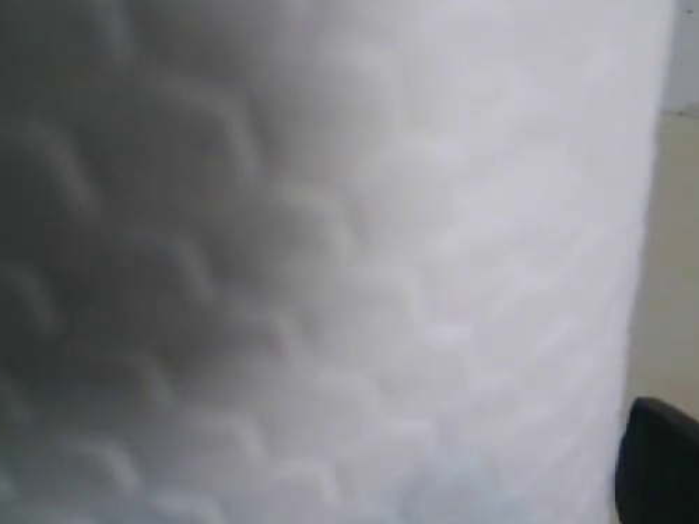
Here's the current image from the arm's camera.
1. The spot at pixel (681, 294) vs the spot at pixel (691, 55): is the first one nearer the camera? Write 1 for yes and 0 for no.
1
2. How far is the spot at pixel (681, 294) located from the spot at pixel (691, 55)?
198 millimetres
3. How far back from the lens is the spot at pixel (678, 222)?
365 millimetres
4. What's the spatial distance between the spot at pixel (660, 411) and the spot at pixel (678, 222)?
286 millimetres
